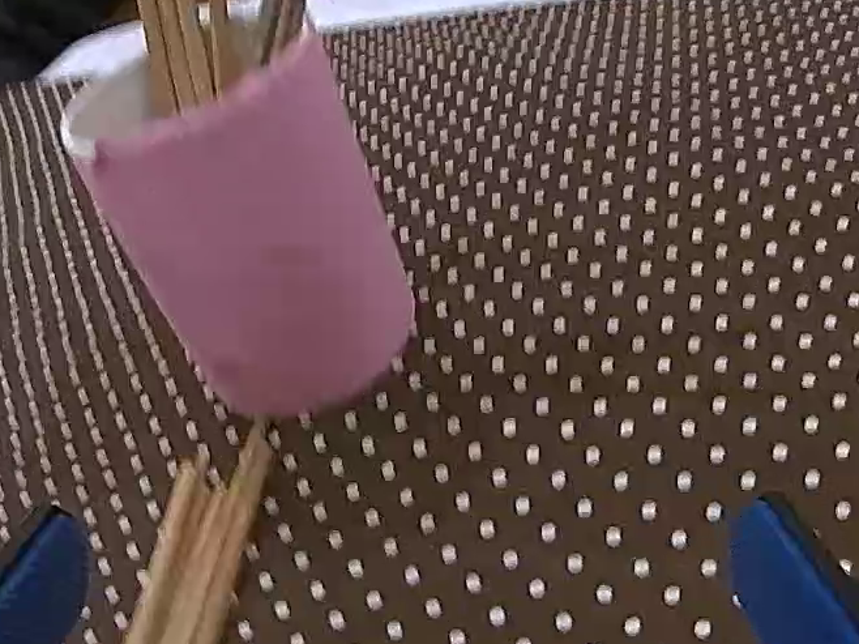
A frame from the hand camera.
the pink cup seen at column 243, row 205 width across (meters): 0.077
